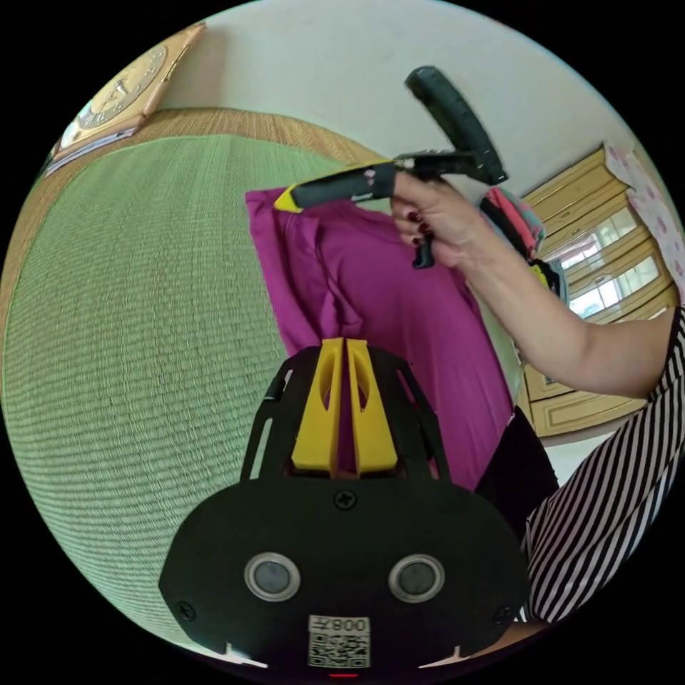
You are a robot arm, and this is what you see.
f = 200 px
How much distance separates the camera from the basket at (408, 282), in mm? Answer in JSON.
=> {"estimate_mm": null}
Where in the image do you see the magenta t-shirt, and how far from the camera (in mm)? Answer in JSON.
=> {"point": [399, 307], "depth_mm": 247}
